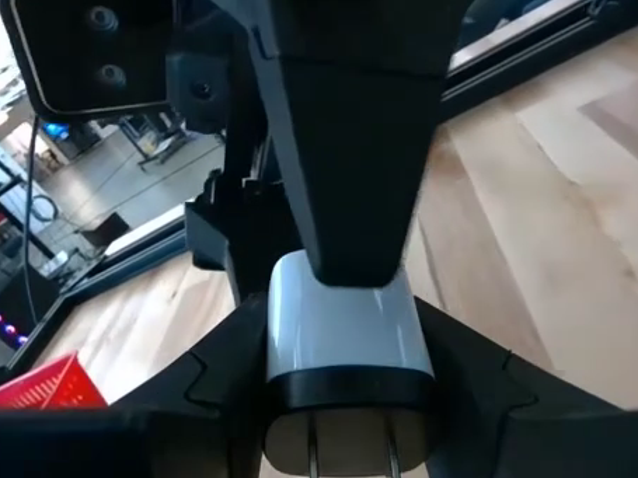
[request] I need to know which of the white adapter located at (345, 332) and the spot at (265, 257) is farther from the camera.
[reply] the spot at (265, 257)
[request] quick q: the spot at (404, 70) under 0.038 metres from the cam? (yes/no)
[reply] no
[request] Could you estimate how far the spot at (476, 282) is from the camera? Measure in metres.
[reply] 0.265 metres
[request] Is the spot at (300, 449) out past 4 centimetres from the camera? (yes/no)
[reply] yes
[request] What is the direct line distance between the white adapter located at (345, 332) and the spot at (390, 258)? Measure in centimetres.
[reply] 1.7 centimetres
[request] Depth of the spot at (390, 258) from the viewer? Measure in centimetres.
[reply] 6.4 centimetres
